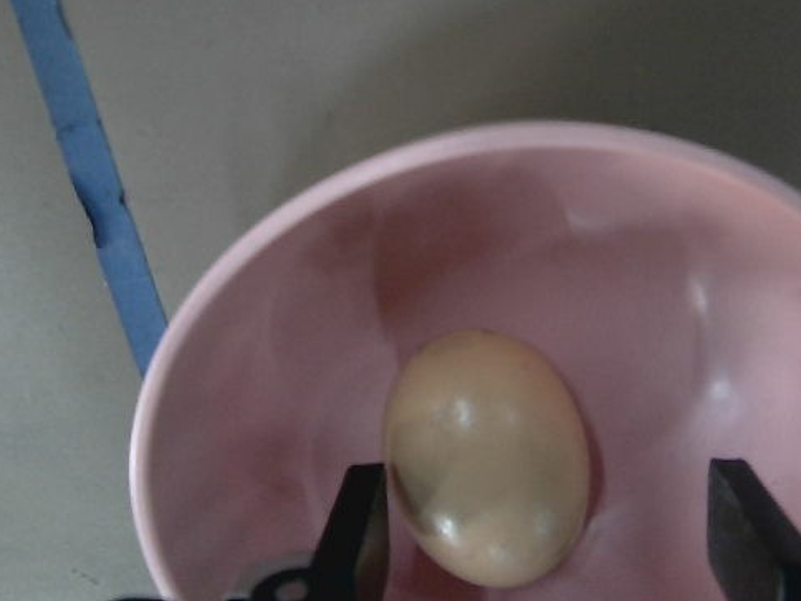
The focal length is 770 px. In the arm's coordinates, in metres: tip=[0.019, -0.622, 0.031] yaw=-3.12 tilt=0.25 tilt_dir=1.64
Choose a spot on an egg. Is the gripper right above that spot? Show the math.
Egg: at (487, 456)
Where the gripper would land: (543, 499)
Error right in the picture ≈ -0.012 m
Error up in the picture ≈ 0.016 m
Picture right, in the arm's axes = (cos(yaw), sin(yaw)) = (cos(-3.12), sin(-3.12)) = (-1.000, -0.022)
Picture up, in the arm's axes = (-sin(yaw), cos(yaw)) = (0.022, -1.000)
Move = error right · picture right + error up · picture up = -0.012 · (-1.000, -0.022) + 0.016 · (0.022, -1.000) = (0.012, -0.016) m
Goal = tip + move = (0.019, -0.622) + (0.012, -0.016) = (0.031, -0.638) m
Length of the move = √(0.012² + (-0.016)²) = 0.02000 m
Lined up (within 0.02 m)? 0.02000 ≥ 0.02, so no
